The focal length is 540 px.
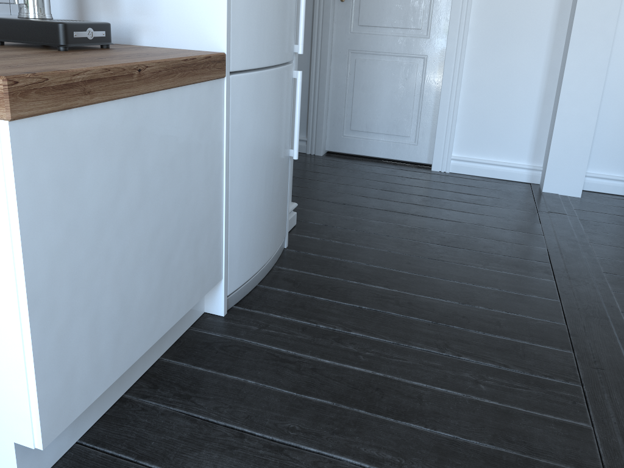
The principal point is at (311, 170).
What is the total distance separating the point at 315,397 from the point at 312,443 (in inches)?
6.7

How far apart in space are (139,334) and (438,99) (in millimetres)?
2820

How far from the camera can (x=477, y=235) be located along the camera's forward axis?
8.67 feet

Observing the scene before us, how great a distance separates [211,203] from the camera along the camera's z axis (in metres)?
1.62

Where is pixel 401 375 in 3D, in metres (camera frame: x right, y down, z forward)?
(0.26, 0.60, 1.57)

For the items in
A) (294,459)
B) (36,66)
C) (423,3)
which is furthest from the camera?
(423,3)

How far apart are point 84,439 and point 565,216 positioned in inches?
102

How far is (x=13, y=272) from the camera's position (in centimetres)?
96

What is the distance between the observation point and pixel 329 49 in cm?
376

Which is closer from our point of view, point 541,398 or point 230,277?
point 541,398

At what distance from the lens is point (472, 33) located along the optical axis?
11.4ft

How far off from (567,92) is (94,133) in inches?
114

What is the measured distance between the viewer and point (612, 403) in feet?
4.90

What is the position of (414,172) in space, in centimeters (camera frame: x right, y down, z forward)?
(70, 1, 368)

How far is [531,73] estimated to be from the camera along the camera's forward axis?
11.2ft

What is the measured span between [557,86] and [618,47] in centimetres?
40

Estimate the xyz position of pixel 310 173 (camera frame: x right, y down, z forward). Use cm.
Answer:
(-1, 2, 351)

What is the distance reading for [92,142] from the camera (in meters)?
1.08

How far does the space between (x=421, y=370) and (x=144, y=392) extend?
79 centimetres

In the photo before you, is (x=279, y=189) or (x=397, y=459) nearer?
(x=397, y=459)

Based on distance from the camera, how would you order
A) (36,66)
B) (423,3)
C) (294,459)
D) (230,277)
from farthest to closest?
(423,3), (230,277), (294,459), (36,66)

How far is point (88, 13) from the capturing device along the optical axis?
1684mm

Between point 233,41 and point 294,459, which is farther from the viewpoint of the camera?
point 233,41
